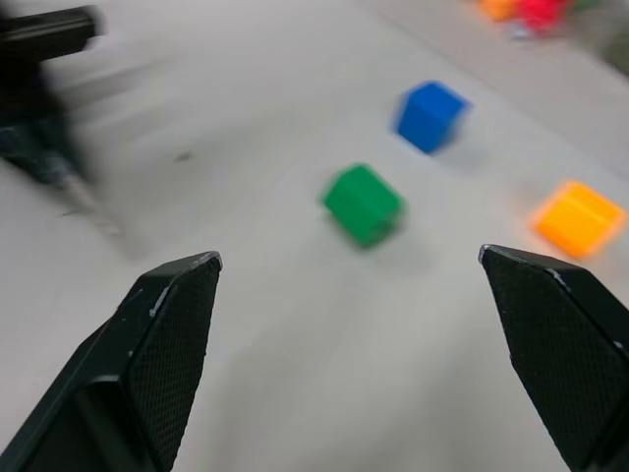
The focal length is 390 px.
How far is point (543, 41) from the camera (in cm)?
39.0
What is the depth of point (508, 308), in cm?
8.9
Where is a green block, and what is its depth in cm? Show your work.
Location: (364, 204)
Edge pixels: (342, 225), (385, 183)
Size in the image = √((385 - 342)² + (225 - 183)²) = 60 px
Real size ≈ 2.9 cm
Distance from the camera = focal length · real size / size in the image = 390 · 2.9 / 60 = 18.9 cm
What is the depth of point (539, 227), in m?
0.210
